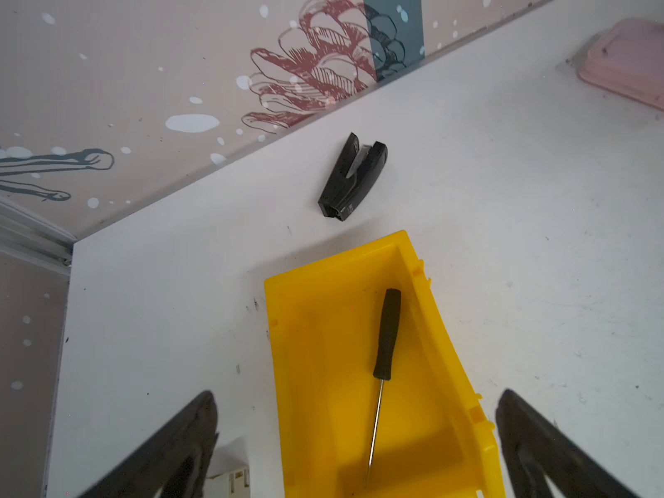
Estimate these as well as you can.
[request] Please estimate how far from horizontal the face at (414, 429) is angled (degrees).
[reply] 1°
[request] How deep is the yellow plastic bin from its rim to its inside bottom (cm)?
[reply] 7.6 cm
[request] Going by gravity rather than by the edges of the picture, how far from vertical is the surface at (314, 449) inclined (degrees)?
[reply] 1°
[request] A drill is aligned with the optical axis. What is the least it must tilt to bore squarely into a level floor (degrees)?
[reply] 31°
